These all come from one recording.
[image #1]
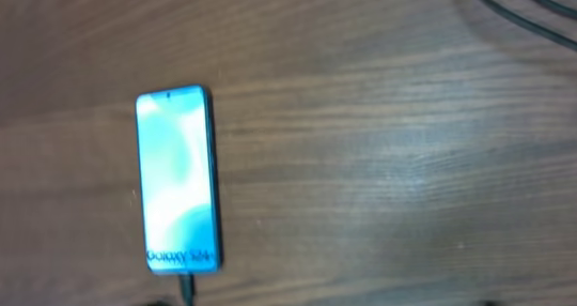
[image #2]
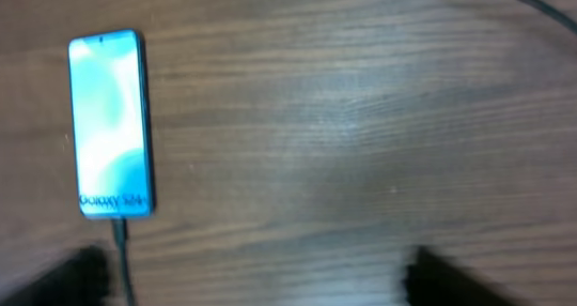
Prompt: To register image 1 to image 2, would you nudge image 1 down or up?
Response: Up

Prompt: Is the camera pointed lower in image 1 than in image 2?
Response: No

